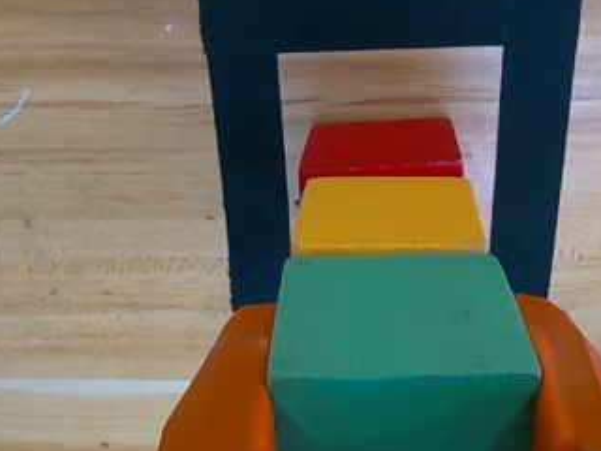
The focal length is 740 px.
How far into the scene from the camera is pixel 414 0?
202 millimetres

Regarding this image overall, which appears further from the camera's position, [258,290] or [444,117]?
[258,290]

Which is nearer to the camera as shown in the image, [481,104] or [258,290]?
[481,104]

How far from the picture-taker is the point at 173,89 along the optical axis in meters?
0.218

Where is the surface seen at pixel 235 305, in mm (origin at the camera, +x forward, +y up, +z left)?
(244, -27, 21)

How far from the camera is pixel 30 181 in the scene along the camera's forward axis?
0.234 metres

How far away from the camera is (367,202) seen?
0.523ft

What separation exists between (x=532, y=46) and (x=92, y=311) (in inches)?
6.33

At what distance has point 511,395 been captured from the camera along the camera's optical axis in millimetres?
111

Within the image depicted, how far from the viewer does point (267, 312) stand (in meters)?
0.134

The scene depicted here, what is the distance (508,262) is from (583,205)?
2.8 cm

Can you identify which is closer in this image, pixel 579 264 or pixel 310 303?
pixel 310 303

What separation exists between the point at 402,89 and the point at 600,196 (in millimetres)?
67

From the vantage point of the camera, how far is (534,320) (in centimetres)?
12.5

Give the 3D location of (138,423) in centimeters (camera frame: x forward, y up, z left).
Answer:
(26.6, -7.2, 5.8)

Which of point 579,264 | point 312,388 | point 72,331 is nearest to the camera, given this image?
point 312,388

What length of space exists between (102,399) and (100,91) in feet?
0.361

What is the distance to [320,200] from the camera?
0.162 m

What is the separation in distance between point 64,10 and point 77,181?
5.0cm

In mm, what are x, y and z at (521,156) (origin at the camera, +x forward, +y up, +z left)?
(215, 20, -65)

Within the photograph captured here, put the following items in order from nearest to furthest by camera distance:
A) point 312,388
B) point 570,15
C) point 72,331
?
point 312,388, point 570,15, point 72,331

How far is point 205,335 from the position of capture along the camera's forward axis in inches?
9.80

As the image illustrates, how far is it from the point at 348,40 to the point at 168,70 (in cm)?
5.2
